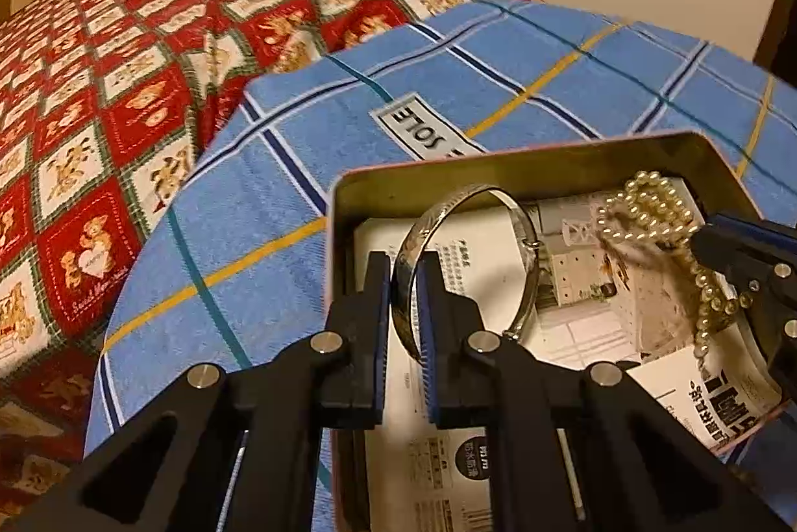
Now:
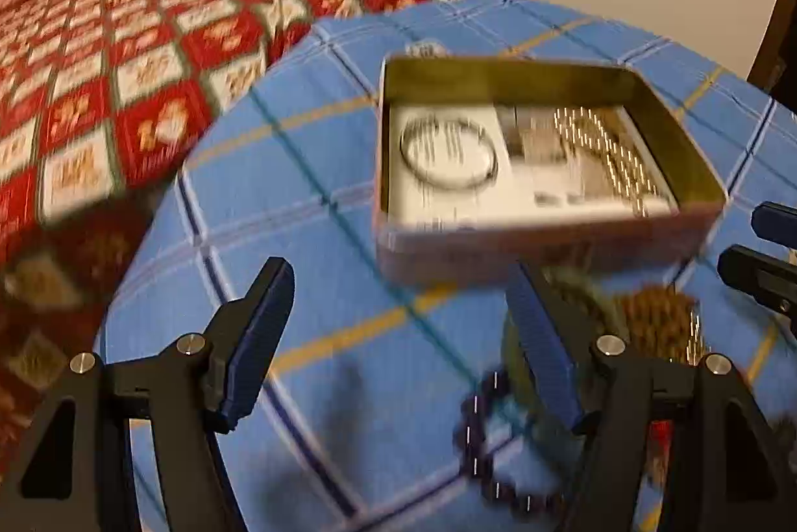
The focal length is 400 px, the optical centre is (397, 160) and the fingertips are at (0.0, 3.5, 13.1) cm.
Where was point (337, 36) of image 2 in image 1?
[275, 113]
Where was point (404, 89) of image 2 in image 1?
[370, 205]
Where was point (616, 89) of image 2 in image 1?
[672, 159]
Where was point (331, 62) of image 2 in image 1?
[271, 156]
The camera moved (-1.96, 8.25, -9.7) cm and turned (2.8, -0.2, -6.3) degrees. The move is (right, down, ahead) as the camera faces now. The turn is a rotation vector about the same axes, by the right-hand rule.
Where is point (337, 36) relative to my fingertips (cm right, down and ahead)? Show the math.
Same point in image 1: (275, 113)
Lens distortion: small
Corrected for the turn = (275, 113) rotated by (-2.8, 0.2, 6.3) degrees = (282, 120)
Disparity in y = 120 - 36 = 84 px
Pixels from centre = 120 - 160 = -40 px
Depth = (focal length * move down - pixels from centre * move ahead) / disparity = (400 * 8.25 - (-40) * (-9.7)) / 84 = (3300 - 388) / 84 = 2912 / 84 = 34.7 cm
Right of the camera ~ -5.5 cm
Down from the camera ~ -11.2 cm
From the fingertips = (right, down, depth) - fingertips = (-5.5, -11.2, 34.7) - (0.0, 3.5, 13.1) = (-5.5, -14.7, 21.6) cm
Between the fingers? no
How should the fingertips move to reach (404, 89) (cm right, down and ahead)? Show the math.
Same point in image 1: (370, 205)
Lens distortion: small
Corrected for the turn = (370, 205) rotated by (-2.8, 0.2, 6.3) degrees = (365, 222)
Disparity in y = 222 - 89 = 133 px
Pixels from centre = 222 - 160 = 62 px
Depth = (focal length * move down - pixels from centre * move ahead) / disparity = (400 * 8.25 - 62 * (-9.7)) / 133 = (3300 - (-601.4)) / 133 = 3901.4 / 133 = 29.3 cm
Right of the camera = (x - centre x) * depth / focal length = (404 - 397) * 29.3 / 400 = 0.5 cm
Down from the camera = (y - centre y) * depth / focal length = (89 - 160) * 29.3 / 400 = -5.2 cm
From the fingertips = (right, down, depth) - fingertips = (0.5, -5.2, 29.3) - (0.0, 3.5, 13.1) = (0.5, -8.7, 16.2) cm
Between the fingers? no
